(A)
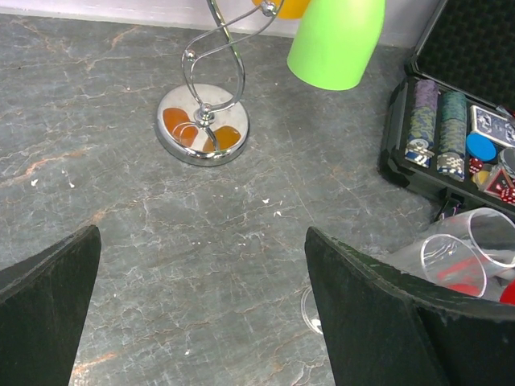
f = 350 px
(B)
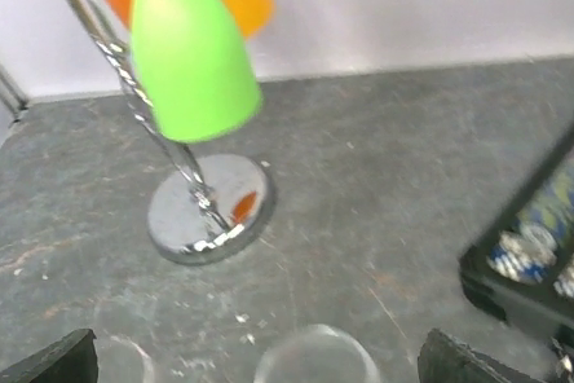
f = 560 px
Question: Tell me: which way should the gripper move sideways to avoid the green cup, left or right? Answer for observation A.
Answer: Left.

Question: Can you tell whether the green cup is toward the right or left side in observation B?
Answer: Left.

